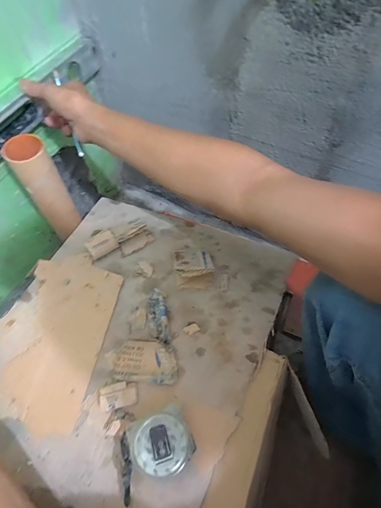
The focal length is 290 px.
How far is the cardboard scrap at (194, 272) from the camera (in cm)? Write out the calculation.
Edge pixels: (174, 268), (214, 268)
Real size ≈ 6.1 cm
Size in pixels = 214 - 174 = 40 px
Depth = focal length × real size / size in pixels = 290 × 6.1 / 40 = 44.2 cm
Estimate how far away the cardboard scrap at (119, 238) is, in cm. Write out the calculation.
Edge pixels: (87, 250), (151, 233)
Real size ≈ 10.7 cm
Size in pixels = √((151 - 87)² + (250 - 233)²) = 66 px
Depth = focal length × real size / size in pixels = 290 × 10.7 / 66 = 47.0 cm
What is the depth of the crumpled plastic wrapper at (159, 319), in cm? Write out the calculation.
Edge pixels: (155, 288), (161, 342)
Real size ≈ 7.5 cm
Size in pixels = √((161 - 155)² + (342 - 288)²) = 54 px
Depth = focal length × real size / size in pixels = 290 × 7.5 / 54 = 40.3 cm
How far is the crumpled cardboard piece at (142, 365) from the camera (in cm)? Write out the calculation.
Edge pixels: (105, 357), (178, 364)
Real size ≈ 9.2 cm
Size in pixels = √((178 - 105)² + (364 - 357)²) = 73 px
Depth = focal length × real size / size in pixels = 290 × 9.2 / 73 = 36.5 cm
